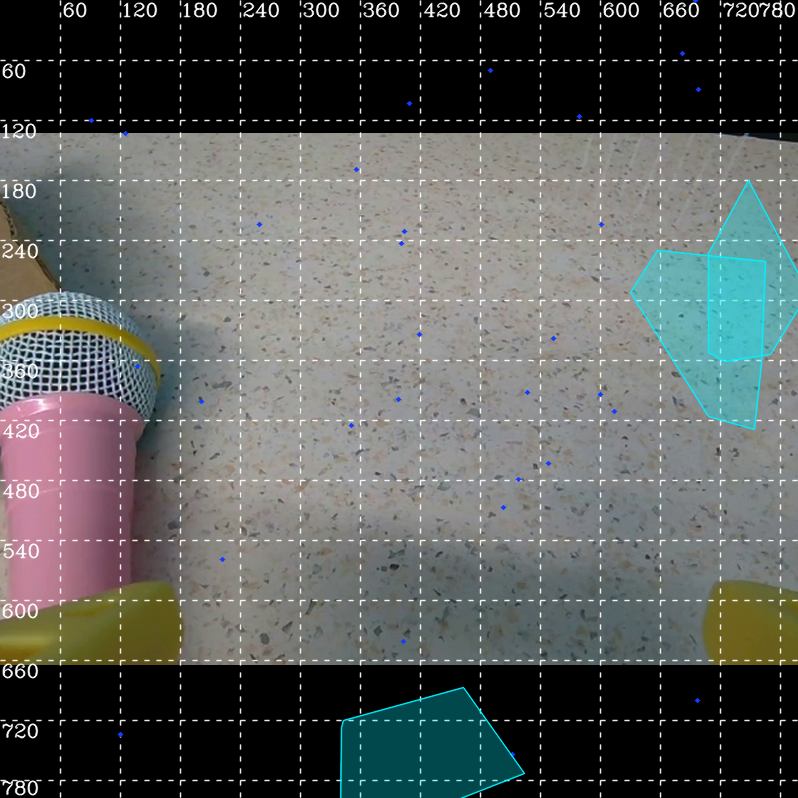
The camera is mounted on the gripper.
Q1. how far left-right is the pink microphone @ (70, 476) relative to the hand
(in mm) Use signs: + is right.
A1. -103

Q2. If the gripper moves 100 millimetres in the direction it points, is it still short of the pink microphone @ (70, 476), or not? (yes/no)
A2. no

